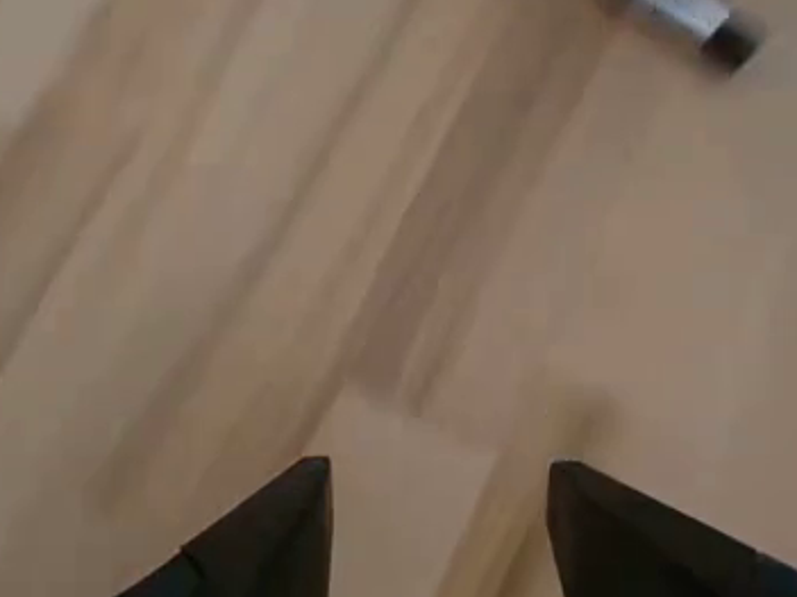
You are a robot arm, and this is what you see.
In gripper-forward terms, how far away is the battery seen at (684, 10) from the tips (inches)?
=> 4.6
